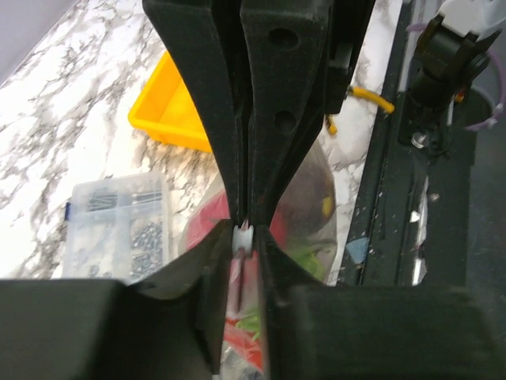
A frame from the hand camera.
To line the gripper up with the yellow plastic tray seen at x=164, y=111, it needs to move 0.15 metres left.
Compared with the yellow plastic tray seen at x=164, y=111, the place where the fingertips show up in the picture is lower.
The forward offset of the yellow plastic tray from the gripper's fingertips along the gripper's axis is 0.37 metres.
